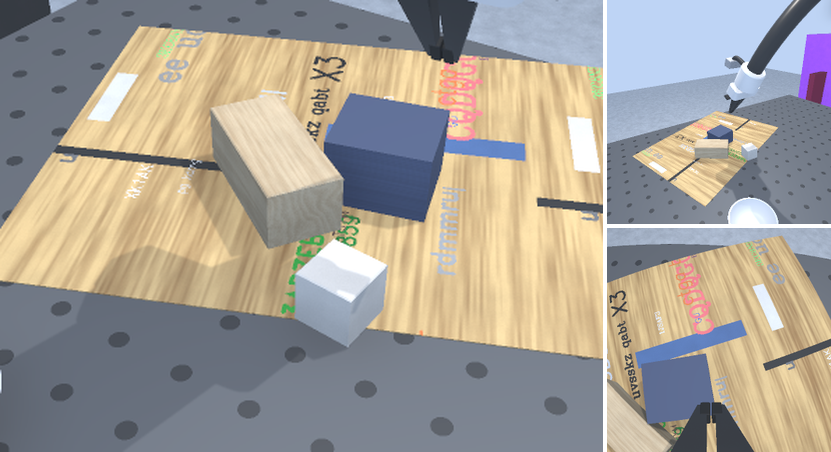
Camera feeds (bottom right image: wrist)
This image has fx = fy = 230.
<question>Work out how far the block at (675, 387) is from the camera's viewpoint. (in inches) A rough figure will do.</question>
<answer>8 in.</answer>
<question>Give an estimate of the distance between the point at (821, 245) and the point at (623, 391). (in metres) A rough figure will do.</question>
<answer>1.62 m.</answer>
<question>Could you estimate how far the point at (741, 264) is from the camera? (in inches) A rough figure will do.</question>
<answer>12 in.</answer>
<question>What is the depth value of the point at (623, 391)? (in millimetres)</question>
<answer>241 mm.</answer>
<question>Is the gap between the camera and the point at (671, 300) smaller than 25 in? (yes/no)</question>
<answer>Yes.</answer>
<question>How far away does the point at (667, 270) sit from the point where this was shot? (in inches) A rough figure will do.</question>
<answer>12 in.</answer>
